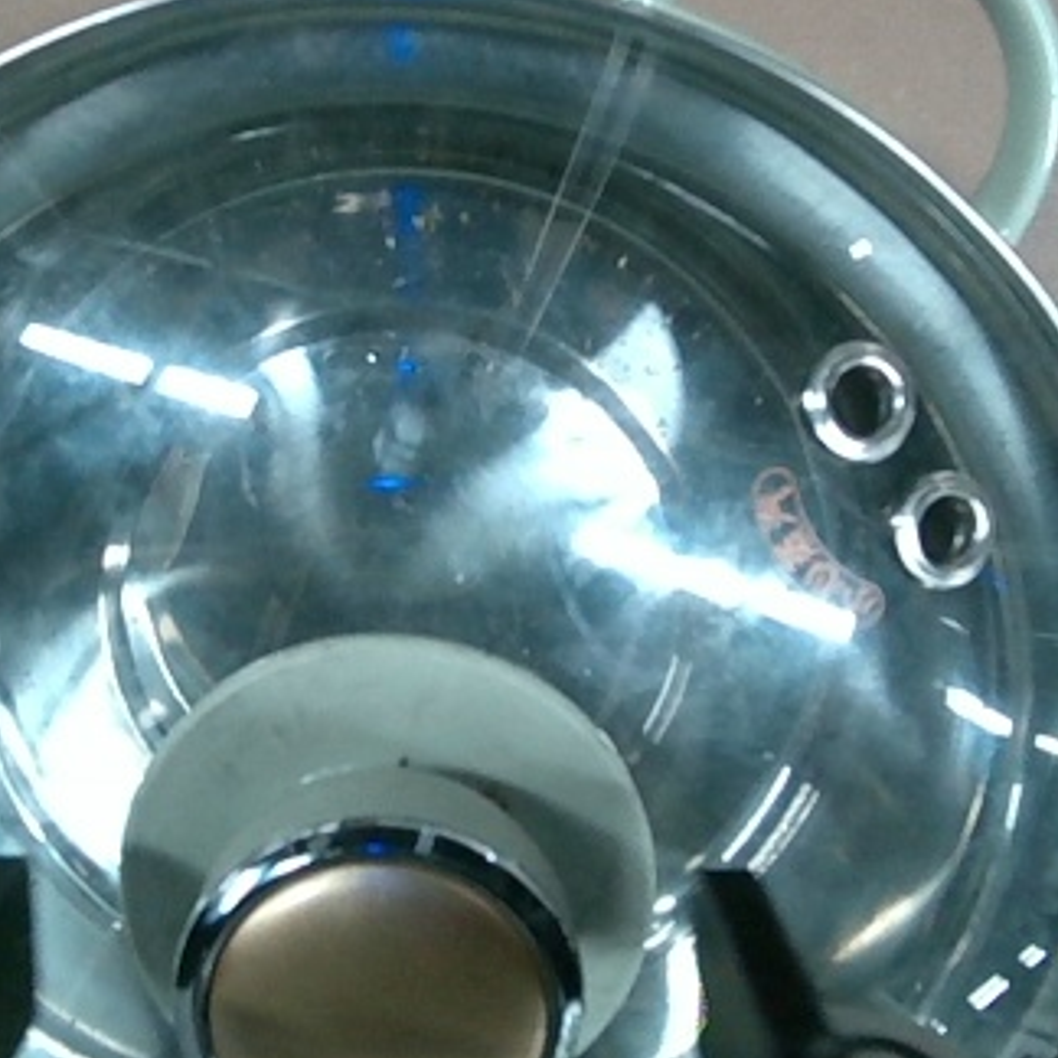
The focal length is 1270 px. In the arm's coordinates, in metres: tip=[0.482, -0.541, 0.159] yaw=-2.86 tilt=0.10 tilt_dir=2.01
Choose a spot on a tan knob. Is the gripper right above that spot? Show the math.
Tan knob: pixel (386, 994)
Where the gripper would land: (365, 946)
Offset right in the image: about 0.004 m
Offset up in the image: about 0.012 m (measured in the arm's xy plane; from this camera angle, the point appears below the landing spot)
Image right, in the arm's axes = (cos(yaw), sin(yaw)) = (cos(-2.86), sin(-2.86)) = (-0.961, -0.278)
Image up, in the arm's axes = (-sin(yaw), cos(yaw)) = (0.278, -0.961)
Move = offset right * image right + offset up * image up = 0.004 * (-0.961, -0.278) + 0.012 * (0.278, -0.961) = (-0.001, -0.013) m
New position = tip + move = (0.482, -0.541) + (-0.001, -0.013) = (0.481, -0.554) m
Length of the move = sqrt((-0.001)^2 + (-0.013)^2) = 0.013 m
Lined up (within 0.02 m)? 0.013 < 0.02, so yes
